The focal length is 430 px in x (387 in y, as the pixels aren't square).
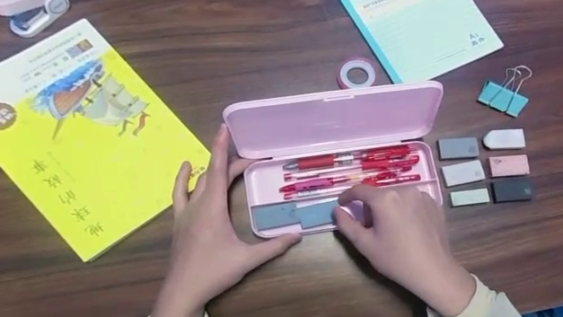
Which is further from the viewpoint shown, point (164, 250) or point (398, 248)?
point (164, 250)

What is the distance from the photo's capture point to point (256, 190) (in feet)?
1.501

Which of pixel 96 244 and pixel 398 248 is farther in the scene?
pixel 96 244

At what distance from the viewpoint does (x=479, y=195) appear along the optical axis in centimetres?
44.1

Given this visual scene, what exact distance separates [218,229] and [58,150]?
0.209 m

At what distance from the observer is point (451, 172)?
1.477 ft

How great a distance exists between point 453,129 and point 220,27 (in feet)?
0.981

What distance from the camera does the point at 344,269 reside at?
44.5 centimetres

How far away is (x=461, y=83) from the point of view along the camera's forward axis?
1.596ft

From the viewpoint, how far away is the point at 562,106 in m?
0.462

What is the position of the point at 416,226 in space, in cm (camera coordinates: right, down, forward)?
(11.4, 6.3, 34.8)

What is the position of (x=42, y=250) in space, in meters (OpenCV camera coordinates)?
(-0.236, 0.104, 0.476)

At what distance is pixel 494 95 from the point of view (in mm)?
465

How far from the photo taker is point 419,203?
0.361m

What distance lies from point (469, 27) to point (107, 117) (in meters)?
0.424

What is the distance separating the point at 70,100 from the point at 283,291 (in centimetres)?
31.6

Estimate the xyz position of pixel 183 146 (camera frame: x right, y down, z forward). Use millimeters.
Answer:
(-100, -13, 483)

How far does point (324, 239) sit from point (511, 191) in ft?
0.701

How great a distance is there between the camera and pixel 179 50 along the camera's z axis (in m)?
0.523

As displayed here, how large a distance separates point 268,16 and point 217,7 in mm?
59
